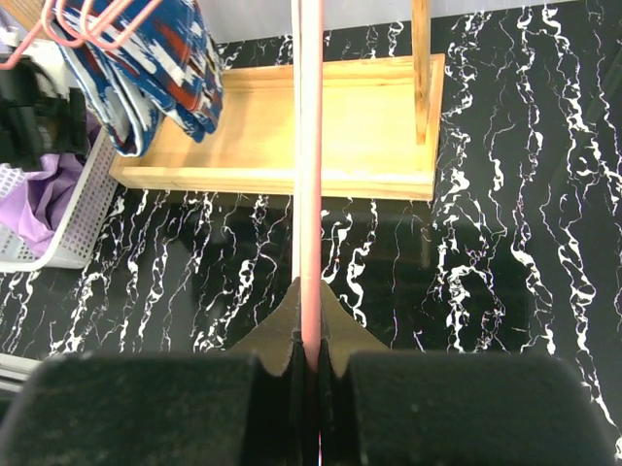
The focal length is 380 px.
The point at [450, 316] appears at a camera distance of 48.6 cm.
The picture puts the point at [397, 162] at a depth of 59.2 cm.
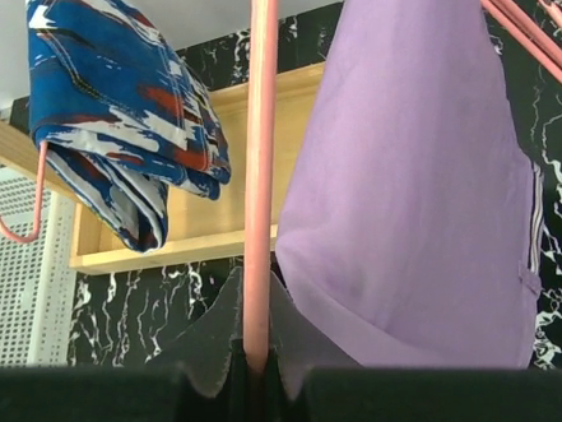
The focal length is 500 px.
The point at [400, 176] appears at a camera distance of 19.6 cm.
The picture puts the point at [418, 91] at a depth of 20.2 cm.
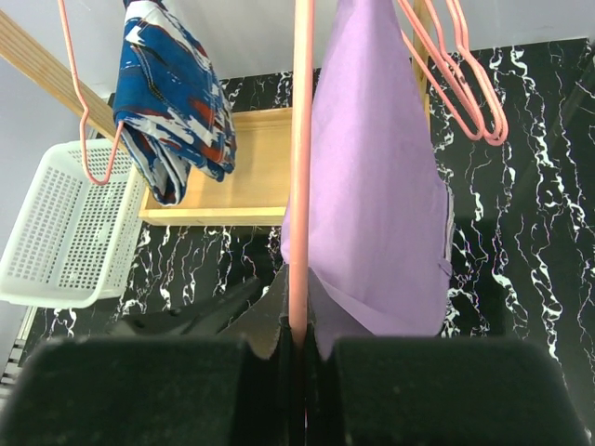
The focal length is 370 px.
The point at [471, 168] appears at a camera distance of 64.2 cm.
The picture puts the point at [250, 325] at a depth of 8.5 cm.
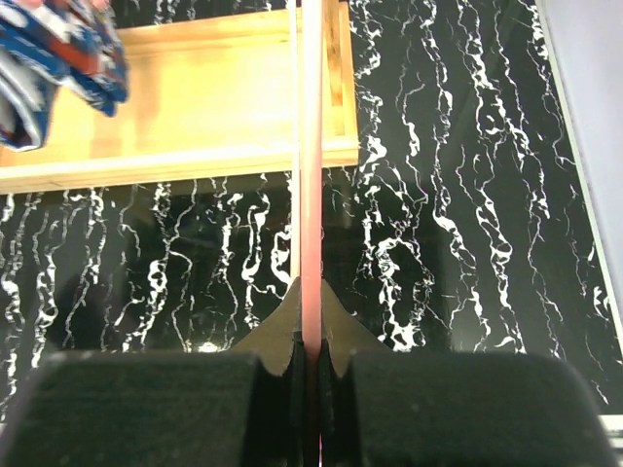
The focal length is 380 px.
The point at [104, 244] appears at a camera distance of 53.5 cm.
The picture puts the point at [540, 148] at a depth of 50.9 cm.
